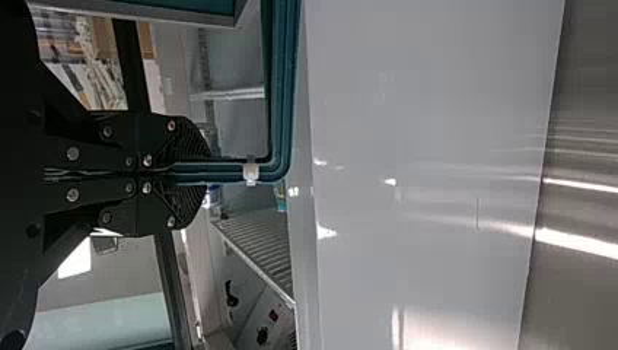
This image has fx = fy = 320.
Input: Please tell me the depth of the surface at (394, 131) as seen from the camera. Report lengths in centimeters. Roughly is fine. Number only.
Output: 28
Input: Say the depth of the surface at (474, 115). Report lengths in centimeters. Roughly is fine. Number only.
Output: 35
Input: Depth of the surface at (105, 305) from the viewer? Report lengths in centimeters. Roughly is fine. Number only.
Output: 75
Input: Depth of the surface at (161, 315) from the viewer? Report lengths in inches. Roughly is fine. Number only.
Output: 31
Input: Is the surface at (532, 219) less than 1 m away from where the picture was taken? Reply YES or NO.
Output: YES
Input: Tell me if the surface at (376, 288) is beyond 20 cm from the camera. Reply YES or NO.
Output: YES
